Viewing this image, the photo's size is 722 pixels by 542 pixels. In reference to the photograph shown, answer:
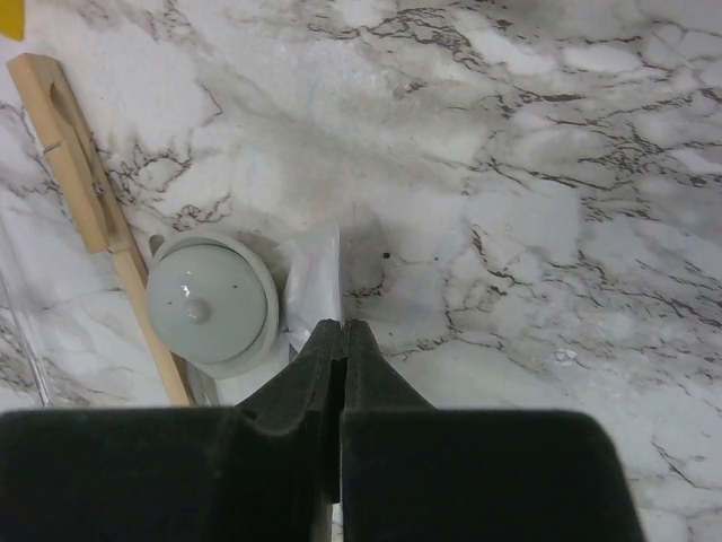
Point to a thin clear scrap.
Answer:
[322, 277]

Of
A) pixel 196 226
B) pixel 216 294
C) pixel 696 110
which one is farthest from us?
pixel 196 226

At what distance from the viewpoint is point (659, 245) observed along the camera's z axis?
0.519ft

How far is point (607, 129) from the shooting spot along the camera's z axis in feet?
0.503

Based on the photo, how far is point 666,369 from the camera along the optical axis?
6.64 inches

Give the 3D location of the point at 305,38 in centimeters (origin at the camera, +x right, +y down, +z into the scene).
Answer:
(-2.3, -9.1, 17.2)

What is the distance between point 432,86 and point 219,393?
0.579 feet

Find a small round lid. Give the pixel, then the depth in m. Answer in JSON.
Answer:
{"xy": [212, 303], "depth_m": 0.185}

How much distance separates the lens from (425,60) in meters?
0.162

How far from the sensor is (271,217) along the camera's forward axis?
0.639ft

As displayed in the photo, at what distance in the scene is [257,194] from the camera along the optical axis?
0.635ft

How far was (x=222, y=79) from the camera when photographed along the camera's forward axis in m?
0.184

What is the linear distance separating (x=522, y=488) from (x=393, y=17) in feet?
0.559

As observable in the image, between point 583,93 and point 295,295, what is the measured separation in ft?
0.430

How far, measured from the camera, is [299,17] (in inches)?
6.69

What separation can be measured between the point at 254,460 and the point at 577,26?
0.167 m

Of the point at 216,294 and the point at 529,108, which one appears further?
the point at 216,294

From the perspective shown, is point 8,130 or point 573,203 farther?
point 8,130

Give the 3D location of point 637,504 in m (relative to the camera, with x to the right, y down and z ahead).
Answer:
(0.116, 0.098, 0.185)
